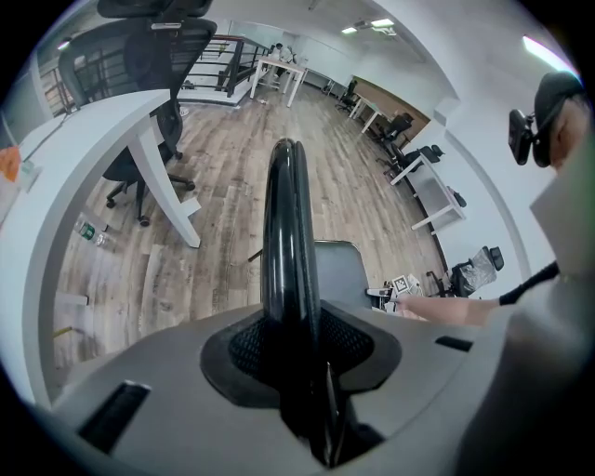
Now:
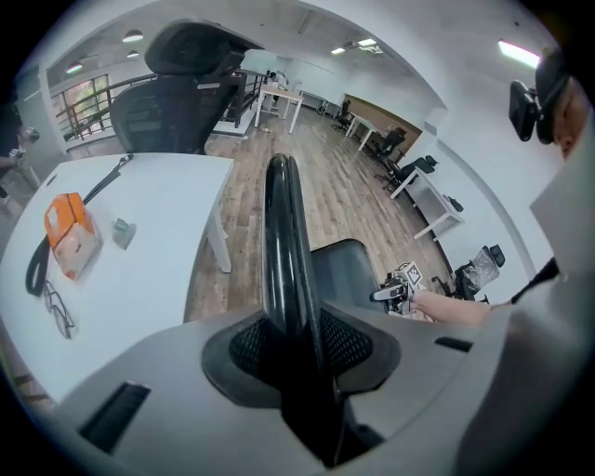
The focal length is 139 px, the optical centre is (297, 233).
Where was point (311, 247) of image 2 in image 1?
hidden
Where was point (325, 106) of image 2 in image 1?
[331, 86]
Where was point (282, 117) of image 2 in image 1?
[281, 91]
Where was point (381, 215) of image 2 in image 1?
[379, 199]
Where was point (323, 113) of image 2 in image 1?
[328, 93]
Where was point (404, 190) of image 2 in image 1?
[406, 178]
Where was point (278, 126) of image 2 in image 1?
[276, 99]
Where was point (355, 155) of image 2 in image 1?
[357, 137]
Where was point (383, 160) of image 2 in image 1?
[386, 145]
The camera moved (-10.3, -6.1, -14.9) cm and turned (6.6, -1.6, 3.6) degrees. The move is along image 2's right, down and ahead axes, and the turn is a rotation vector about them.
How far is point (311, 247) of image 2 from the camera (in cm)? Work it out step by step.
Match in image 1: hidden, so can't triangulate
Estimated depth ≈ 120.6 cm
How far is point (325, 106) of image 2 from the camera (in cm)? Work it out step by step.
Match in image 1: (331, 86)
Lens distortion: too large to triangulate
Estimated depth ≈ 486.9 cm
